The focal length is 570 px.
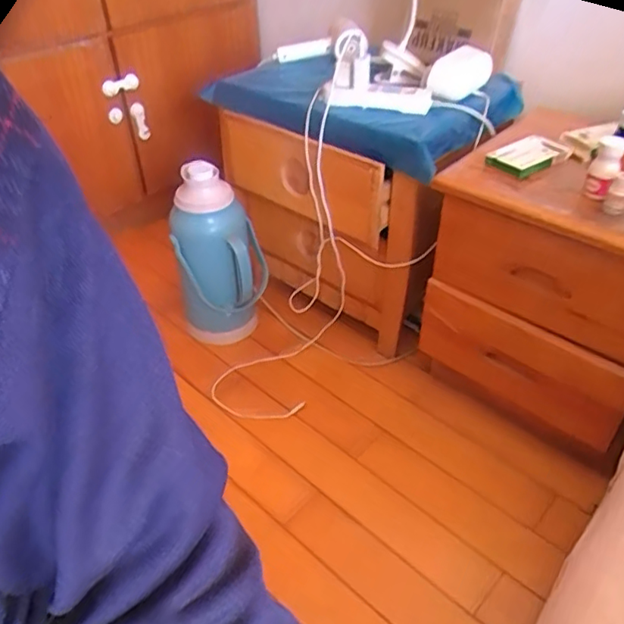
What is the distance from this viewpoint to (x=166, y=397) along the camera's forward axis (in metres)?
0.29

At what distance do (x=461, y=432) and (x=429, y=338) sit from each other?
18.9 cm

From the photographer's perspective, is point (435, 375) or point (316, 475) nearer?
point (316, 475)

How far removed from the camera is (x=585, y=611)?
506mm

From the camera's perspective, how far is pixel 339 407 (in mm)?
1161

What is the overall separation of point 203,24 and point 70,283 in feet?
4.59

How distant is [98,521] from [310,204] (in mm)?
862

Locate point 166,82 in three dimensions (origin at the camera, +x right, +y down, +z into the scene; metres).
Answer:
(-0.376, -0.594, 1.483)

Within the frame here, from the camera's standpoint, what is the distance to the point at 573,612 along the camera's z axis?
515mm

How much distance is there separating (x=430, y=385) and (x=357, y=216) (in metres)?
0.38

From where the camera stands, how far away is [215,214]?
1078 mm

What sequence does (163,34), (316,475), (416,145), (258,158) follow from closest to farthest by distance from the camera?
(416,145) → (316,475) → (258,158) → (163,34)

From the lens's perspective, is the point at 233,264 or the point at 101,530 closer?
the point at 101,530

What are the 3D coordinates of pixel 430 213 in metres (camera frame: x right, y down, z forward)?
(0.197, -0.165, 0.953)

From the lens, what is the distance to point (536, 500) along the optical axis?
0.96 meters

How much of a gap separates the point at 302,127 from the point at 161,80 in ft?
2.14

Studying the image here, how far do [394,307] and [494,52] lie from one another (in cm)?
54.5

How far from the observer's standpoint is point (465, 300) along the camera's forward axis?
3.211 feet

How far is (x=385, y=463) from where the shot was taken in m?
1.03

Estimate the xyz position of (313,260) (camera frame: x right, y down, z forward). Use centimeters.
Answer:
(0.2, -10.7, 119.9)

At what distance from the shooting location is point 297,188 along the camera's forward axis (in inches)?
42.69

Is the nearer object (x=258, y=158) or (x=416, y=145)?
(x=416, y=145)

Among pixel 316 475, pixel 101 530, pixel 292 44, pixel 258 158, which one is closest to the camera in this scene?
pixel 101 530
